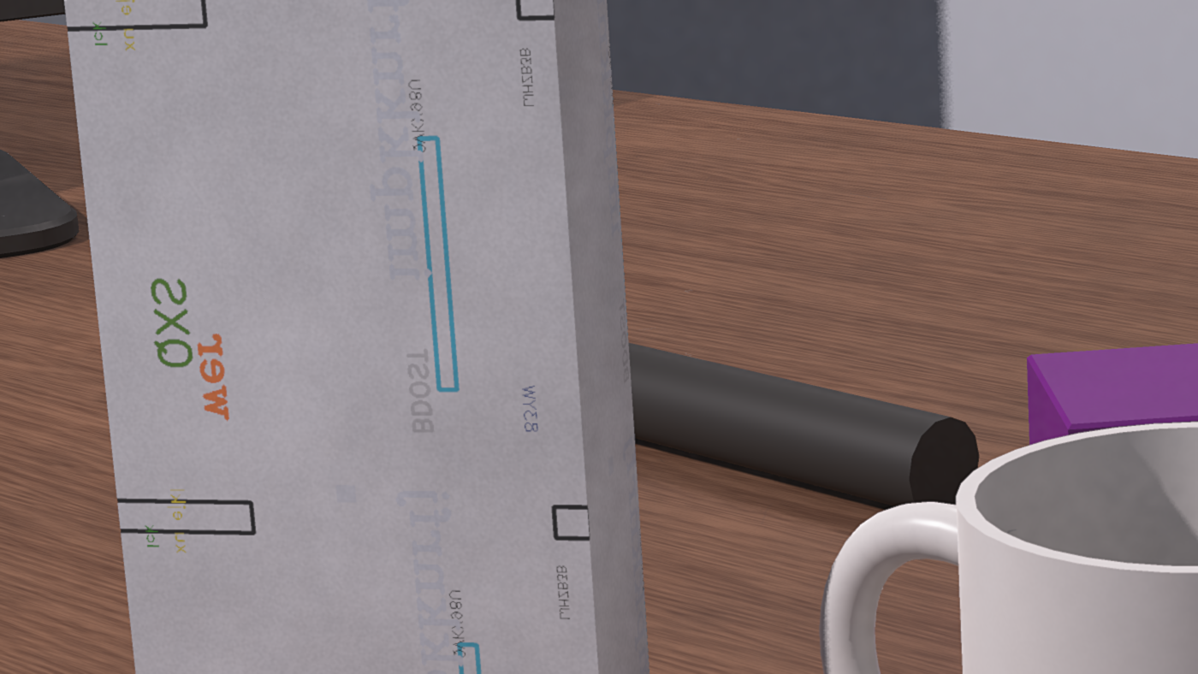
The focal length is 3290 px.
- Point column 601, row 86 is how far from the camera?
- about 58.3 centimetres
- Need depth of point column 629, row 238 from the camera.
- about 111.8 centimetres
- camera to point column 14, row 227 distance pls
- about 115.0 centimetres
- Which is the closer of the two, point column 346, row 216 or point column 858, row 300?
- point column 346, row 216
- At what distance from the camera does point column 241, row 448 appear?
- about 58.6 centimetres
